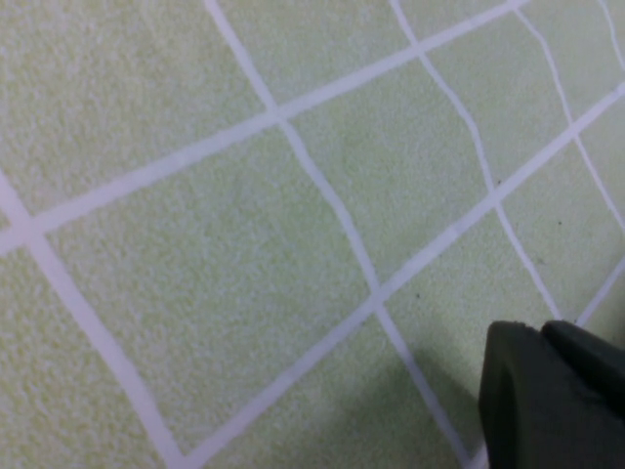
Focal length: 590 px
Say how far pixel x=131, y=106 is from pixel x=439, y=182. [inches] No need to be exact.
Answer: 3
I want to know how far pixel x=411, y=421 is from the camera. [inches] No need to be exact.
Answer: 4
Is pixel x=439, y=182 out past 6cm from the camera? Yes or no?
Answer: Yes.
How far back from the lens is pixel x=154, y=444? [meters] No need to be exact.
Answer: 0.08
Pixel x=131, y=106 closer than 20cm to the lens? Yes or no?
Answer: Yes.
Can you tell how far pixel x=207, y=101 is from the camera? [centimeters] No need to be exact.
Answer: 10
